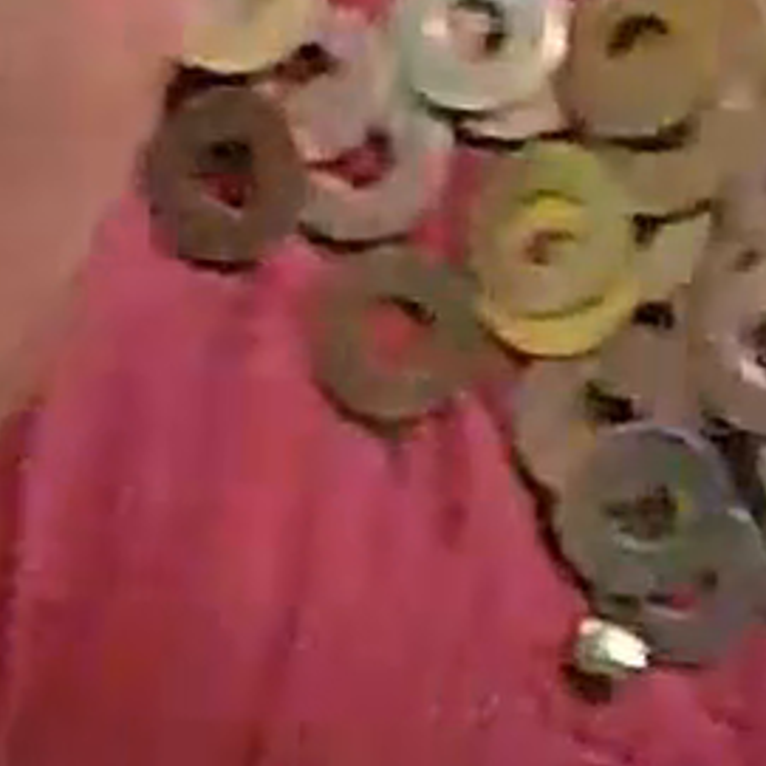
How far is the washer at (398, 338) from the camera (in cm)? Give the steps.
Endpoints: (400, 245), (399, 429)
Physical size ≈ 2.6 cm
Size in the image = √((400 − 399)² + (429 − 245)²) = 184 px
Focal length ≈ 2180 px
Depth = focal length × physical size ÷ size in the image = 2180 × 2.6 ÷ 184 = 30.8 cm
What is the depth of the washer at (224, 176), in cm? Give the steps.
Endpoints: (224, 83), (224, 269)
Physical size ≈ 2.6 cm
Size in the image = 269 − 83 = 186 px
Depth = focal length × physical size ÷ size in the image = 2180 × 2.6 ÷ 186 = 30.5 cm
